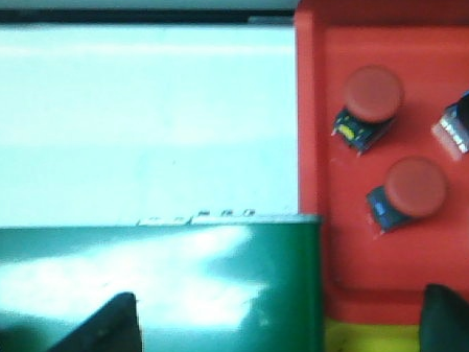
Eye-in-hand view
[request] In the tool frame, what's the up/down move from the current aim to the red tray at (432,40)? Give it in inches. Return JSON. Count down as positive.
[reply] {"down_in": -1.4}
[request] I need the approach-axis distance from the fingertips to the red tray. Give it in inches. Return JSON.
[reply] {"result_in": 12.9}
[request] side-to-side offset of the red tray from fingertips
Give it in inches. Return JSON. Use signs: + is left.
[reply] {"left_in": -4.6}
